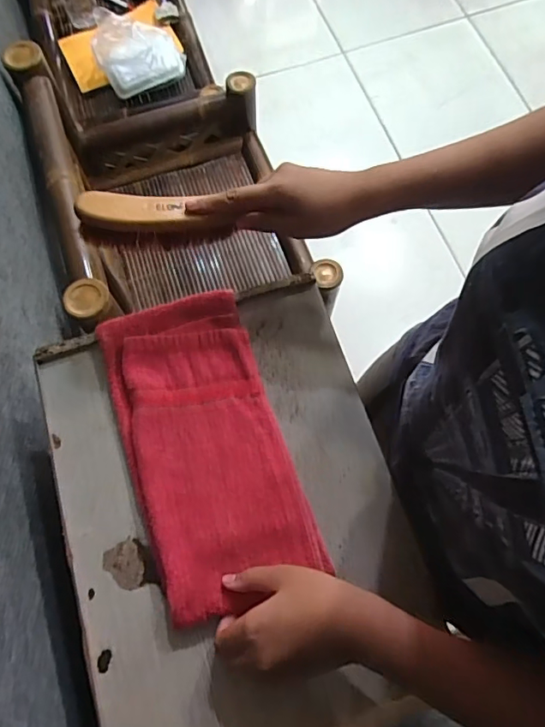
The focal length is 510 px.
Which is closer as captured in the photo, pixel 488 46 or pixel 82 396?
pixel 82 396

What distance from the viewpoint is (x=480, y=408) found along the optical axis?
0.916ft

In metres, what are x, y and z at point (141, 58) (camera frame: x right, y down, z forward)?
(-0.301, -0.702, 1.122)

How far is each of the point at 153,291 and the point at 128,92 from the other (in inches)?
19.70

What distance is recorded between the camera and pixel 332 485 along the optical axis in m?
0.477

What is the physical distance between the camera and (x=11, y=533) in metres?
0.448

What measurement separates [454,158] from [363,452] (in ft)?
0.887

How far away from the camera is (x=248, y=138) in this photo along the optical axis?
3.955 feet

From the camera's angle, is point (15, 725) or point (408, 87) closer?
point (15, 725)

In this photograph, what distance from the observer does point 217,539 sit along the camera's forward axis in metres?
0.446

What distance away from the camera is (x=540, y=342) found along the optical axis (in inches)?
9.34

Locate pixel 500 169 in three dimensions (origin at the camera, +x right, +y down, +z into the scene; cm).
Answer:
(18.5, -15.8, 40.9)

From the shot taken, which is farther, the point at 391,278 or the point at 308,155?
the point at 308,155

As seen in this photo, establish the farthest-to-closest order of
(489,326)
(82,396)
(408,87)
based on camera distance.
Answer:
1. (408,87)
2. (82,396)
3. (489,326)

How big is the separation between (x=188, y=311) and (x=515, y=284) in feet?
1.100

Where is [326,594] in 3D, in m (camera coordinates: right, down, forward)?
(0.040, 0.173, 0.391)

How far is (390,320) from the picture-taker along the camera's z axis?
1502 mm

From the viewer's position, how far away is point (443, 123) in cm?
177.7

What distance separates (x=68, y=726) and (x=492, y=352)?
1.521ft

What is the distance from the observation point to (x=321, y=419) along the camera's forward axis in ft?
1.621

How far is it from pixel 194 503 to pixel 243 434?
0.074 m

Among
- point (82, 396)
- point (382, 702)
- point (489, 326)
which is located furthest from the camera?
point (82, 396)

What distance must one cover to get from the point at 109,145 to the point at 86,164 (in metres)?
0.071
